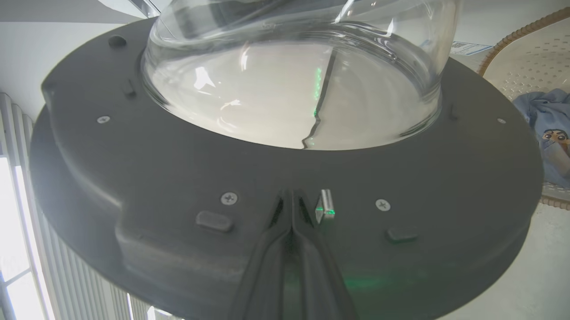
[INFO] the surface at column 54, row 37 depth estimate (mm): 1102
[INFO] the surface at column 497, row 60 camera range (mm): 329
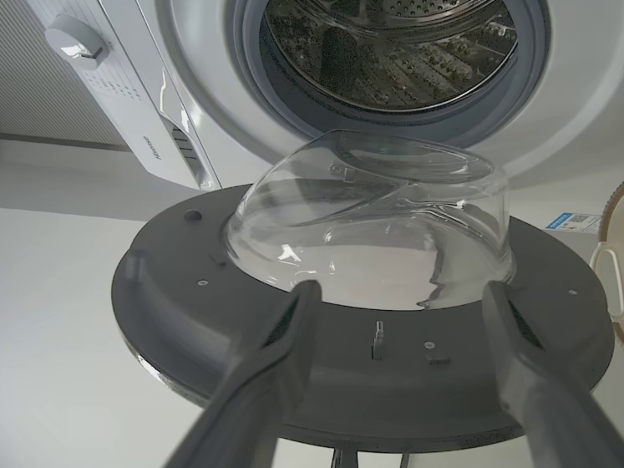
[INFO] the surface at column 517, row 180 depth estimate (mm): 540
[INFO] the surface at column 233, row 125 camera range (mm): 548
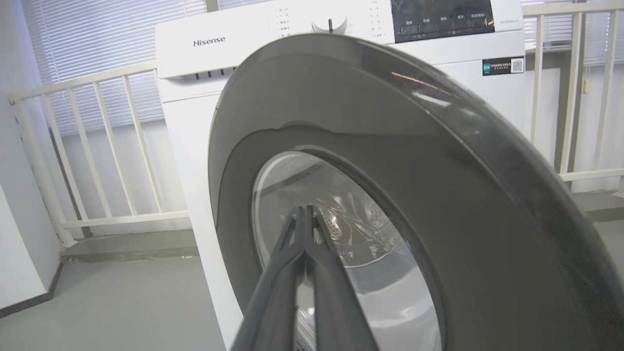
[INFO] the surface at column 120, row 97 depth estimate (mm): 1005
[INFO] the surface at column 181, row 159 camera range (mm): 424
